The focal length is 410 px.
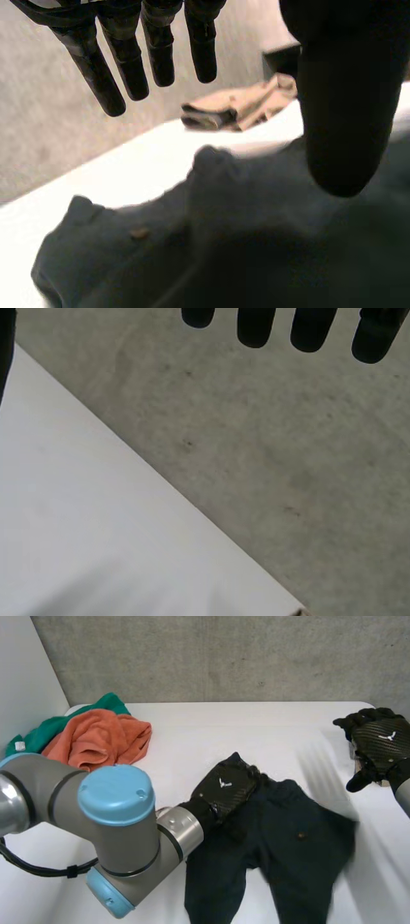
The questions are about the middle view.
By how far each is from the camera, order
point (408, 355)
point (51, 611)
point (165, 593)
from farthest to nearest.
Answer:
point (408, 355) > point (165, 593) > point (51, 611)

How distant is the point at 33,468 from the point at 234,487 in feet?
1.177

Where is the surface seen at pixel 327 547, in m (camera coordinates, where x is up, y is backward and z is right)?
(-0.142, -0.680, 0.203)

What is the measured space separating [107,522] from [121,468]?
174 mm

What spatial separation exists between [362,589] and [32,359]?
0.719 metres

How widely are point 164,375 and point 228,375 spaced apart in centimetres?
11.2

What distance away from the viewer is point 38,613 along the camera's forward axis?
0.285 meters

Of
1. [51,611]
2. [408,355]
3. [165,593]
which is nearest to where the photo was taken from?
[51,611]

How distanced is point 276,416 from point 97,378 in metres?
0.329

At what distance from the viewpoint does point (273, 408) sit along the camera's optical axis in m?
0.679

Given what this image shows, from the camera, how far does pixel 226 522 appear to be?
71.5 cm

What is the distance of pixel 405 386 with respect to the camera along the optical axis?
0.633 meters

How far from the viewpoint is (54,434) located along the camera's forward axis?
55.4cm

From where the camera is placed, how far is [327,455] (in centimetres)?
66.7

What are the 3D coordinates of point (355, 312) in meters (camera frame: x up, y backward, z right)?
(0.224, -0.638, 0.226)

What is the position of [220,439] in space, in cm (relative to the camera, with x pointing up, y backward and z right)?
(3.7, -70.4, 2.6)

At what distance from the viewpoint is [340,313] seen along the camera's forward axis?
0.643 meters

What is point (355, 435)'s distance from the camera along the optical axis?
0.655m

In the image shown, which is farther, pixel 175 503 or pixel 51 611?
pixel 175 503

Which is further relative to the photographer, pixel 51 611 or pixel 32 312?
pixel 32 312

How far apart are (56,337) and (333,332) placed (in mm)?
488

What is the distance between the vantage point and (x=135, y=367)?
727mm

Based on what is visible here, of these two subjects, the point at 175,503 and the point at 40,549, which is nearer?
the point at 40,549
